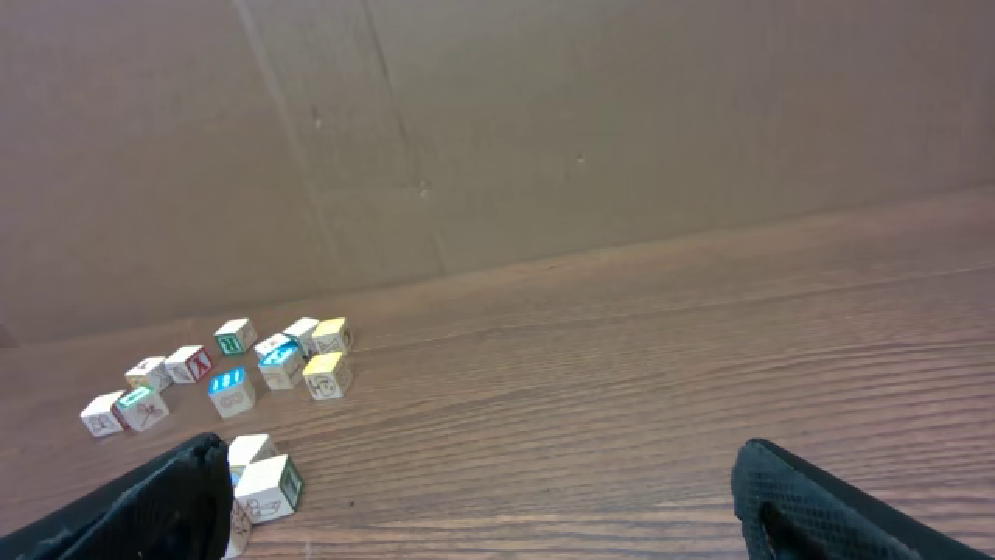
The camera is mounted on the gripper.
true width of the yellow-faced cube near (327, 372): 3.7 cm
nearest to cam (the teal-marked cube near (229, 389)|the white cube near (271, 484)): the white cube
